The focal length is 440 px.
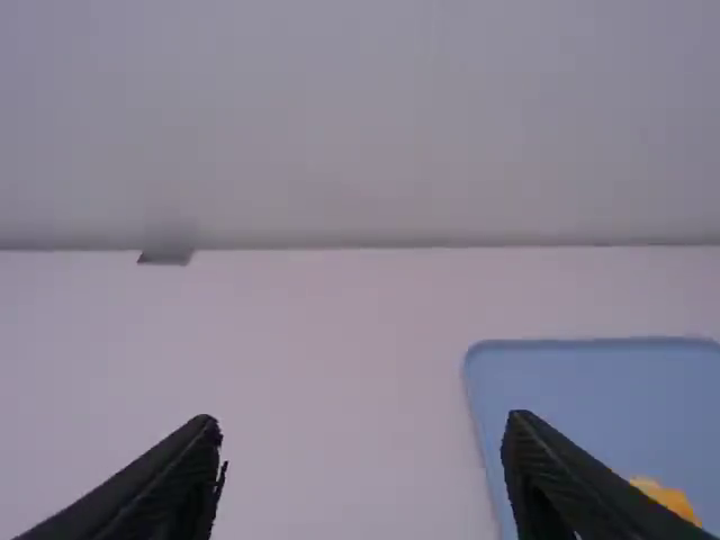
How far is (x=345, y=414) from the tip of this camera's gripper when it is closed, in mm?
310

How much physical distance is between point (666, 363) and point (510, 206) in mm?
251

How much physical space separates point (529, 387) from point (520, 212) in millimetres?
258

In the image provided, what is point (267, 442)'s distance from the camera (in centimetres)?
37.0

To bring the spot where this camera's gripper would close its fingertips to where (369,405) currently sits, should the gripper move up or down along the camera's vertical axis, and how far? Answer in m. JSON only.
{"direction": "down", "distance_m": 0.083}

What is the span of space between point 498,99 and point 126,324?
0.476 metres

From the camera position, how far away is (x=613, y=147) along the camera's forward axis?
526 millimetres

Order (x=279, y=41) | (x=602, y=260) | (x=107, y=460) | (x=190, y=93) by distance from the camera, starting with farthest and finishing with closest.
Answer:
(x=602, y=260) > (x=190, y=93) > (x=279, y=41) > (x=107, y=460)

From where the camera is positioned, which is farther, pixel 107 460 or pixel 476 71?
pixel 476 71

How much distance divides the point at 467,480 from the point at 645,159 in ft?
1.460

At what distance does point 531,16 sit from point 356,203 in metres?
0.275

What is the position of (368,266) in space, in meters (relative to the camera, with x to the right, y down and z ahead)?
(0.009, -0.012, 0.555)

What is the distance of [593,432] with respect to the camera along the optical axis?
1.234 feet

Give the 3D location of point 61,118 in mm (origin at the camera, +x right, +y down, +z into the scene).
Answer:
(-336, -176, 489)

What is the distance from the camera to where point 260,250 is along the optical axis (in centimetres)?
60.4

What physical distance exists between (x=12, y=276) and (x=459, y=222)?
22.13 inches

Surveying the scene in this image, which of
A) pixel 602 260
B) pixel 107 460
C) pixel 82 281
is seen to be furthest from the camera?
pixel 602 260

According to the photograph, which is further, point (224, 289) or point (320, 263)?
point (320, 263)

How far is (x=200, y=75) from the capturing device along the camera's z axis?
1.522 ft

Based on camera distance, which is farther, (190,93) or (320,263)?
(320,263)

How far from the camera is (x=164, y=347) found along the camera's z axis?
0.448m

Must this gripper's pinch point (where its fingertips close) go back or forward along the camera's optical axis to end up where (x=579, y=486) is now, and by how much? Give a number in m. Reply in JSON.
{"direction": "back", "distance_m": 0.033}

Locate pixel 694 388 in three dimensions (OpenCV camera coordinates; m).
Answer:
(0.314, 0.107, 0.411)

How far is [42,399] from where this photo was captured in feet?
1.308

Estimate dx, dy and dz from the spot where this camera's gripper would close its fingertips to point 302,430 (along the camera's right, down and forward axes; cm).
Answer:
(-5.2, 9.8, 28.4)

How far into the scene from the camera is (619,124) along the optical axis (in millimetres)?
507

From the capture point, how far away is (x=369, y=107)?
48.9cm
